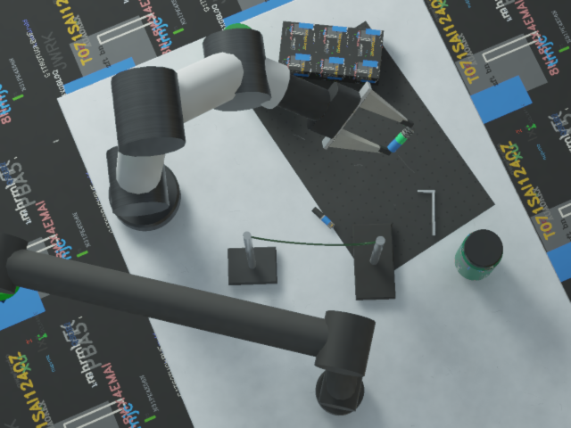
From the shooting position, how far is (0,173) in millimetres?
2959

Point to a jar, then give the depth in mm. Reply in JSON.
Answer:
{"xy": [478, 254], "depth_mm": 2084}

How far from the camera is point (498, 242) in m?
2.088

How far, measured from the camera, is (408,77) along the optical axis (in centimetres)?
227.1

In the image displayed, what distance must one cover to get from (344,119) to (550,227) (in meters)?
1.034

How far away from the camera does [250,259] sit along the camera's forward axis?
6.891ft

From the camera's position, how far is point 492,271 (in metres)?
2.174

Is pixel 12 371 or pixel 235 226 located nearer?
pixel 235 226

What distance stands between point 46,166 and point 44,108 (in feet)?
0.438

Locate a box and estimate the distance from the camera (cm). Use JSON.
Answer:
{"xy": [332, 53], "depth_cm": 224.0}

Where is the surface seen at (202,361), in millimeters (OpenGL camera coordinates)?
(-135, -239, -2171)

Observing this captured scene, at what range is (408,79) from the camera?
2.270m

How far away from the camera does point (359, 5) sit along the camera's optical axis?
229.9 cm

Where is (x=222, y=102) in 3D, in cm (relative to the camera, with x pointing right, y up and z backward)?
(-8.8, 15.7, -188.7)

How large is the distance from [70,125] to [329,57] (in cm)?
45.0

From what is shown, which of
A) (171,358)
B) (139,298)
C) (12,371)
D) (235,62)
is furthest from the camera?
(12,371)

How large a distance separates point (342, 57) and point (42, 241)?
98.2 cm

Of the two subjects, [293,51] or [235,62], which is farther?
[293,51]

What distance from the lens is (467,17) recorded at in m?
3.028
